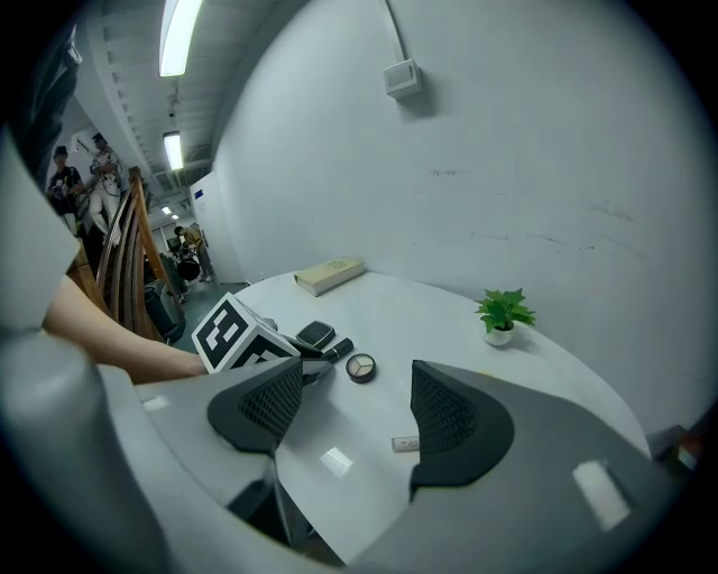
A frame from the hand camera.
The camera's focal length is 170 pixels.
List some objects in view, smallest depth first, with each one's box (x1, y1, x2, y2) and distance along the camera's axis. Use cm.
- potted green plant: [476, 288, 535, 346]; 24.1 cm
- round black compact: [346, 353, 377, 383]; 25.9 cm
- black handheld tool: [321, 339, 353, 363]; 30.1 cm
- beige book: [295, 258, 365, 297]; 51.8 cm

